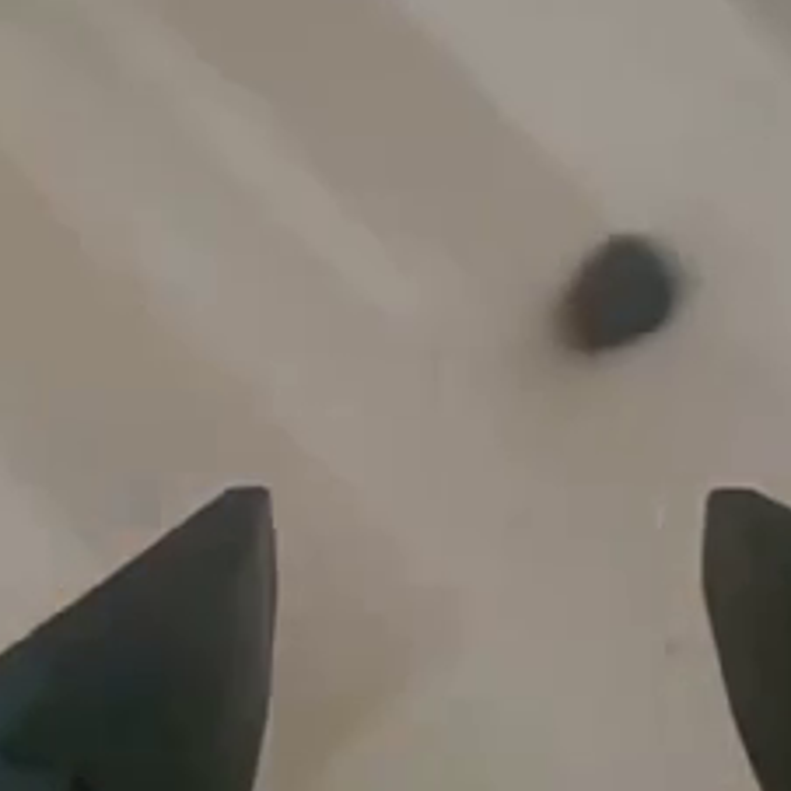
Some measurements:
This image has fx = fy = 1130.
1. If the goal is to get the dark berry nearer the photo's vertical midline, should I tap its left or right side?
right
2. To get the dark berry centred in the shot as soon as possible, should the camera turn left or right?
right
